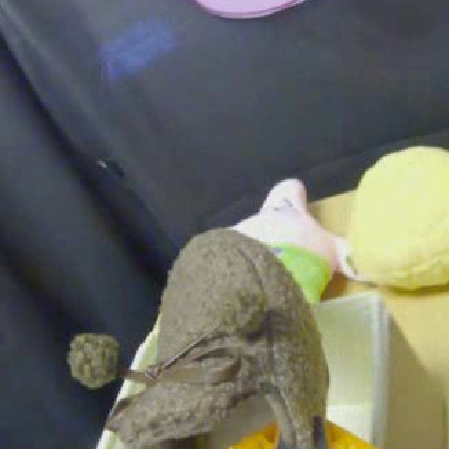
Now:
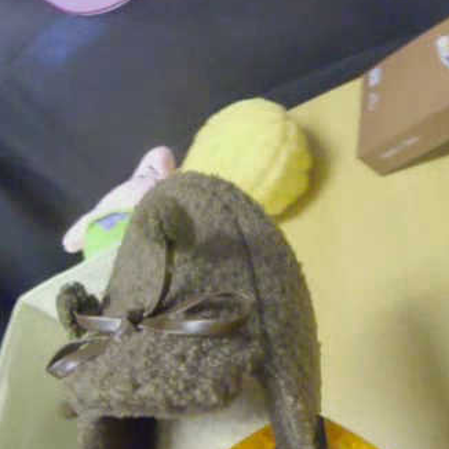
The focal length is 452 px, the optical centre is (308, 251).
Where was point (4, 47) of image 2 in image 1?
[123, 32]
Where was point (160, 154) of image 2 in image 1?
[294, 189]
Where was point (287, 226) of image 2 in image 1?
out of view
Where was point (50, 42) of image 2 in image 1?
[177, 36]
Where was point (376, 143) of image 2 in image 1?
out of view
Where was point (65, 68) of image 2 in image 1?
[191, 70]
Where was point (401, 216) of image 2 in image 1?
out of view
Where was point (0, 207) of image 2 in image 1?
[75, 211]
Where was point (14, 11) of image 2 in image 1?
out of view
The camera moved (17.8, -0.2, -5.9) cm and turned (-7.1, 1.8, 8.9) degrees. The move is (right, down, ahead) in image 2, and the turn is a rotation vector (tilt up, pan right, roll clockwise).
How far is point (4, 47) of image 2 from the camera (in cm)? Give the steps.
Same point in image 1: (123, 32)
Lens distortion: too large to triangulate
Depth: about 63.3 cm
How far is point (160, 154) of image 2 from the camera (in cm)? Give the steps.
Same point in image 1: (294, 189)
Lens distortion: too large to triangulate
Depth: about 67.5 cm
